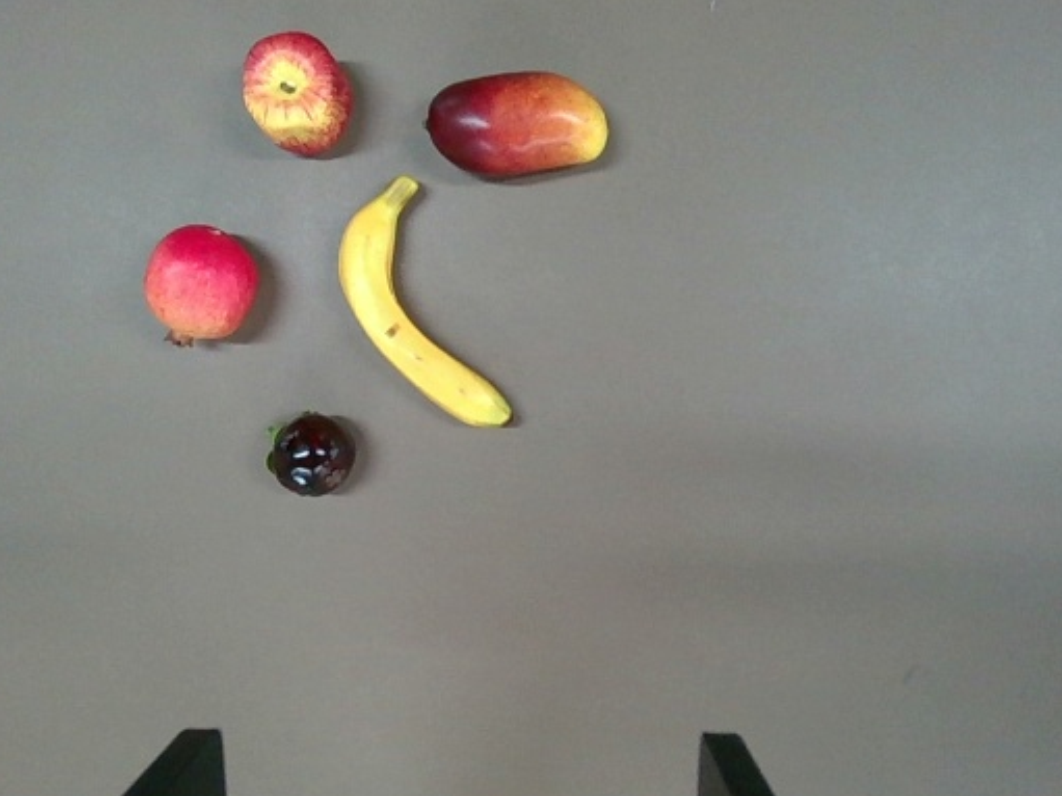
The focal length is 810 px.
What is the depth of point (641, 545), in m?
0.636
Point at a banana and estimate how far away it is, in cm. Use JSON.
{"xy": [429, 366], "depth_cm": 58.1}
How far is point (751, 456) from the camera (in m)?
0.620
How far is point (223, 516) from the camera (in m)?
0.643
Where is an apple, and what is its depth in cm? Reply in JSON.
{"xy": [294, 82], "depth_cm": 52.2}
